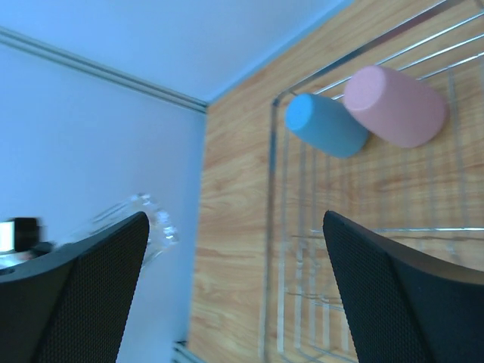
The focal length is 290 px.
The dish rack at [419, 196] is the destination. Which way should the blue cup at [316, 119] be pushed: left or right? right
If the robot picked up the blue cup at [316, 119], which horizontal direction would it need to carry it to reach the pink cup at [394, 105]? right
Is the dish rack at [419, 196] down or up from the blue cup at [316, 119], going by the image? down
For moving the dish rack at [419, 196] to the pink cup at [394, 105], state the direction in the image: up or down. up
